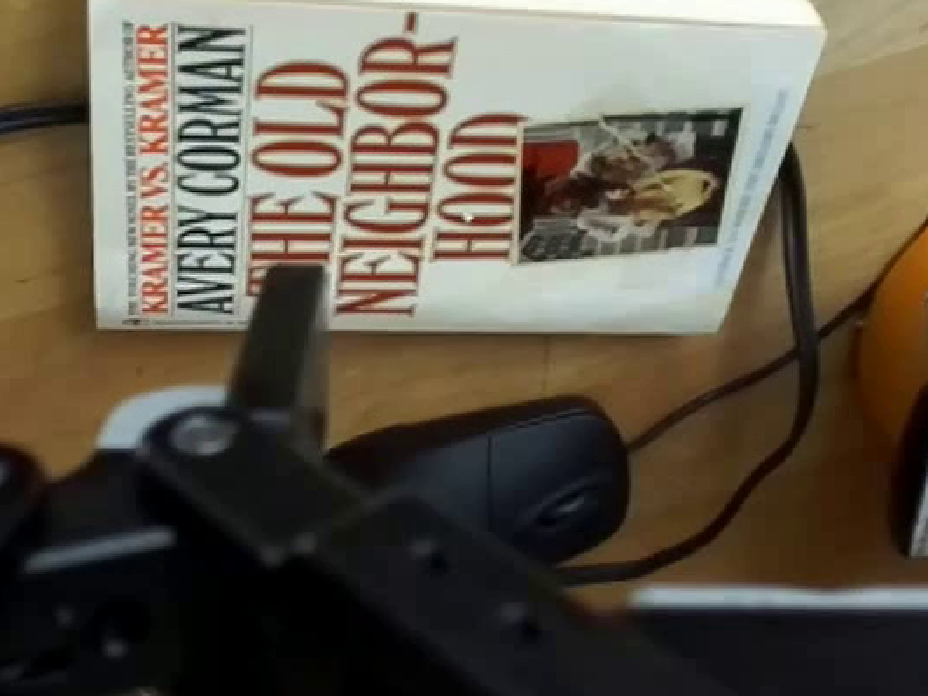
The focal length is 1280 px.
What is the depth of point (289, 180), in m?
0.324
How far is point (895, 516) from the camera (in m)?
0.326
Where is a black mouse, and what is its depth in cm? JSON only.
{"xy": [504, 474], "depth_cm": 38.0}
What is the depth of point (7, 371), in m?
0.369
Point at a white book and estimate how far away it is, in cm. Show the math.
Pixel: (348, 132)
Endpoints: (90, 134), (786, 148)
Span in pixels = √((786 − 90)² + (148 − 134)²) = 696 px
Real span ≈ 17.8 cm
Depth = focal length × real span ÷ span in pixels = 1280 × 17.8 ÷ 696 = 32.7 cm
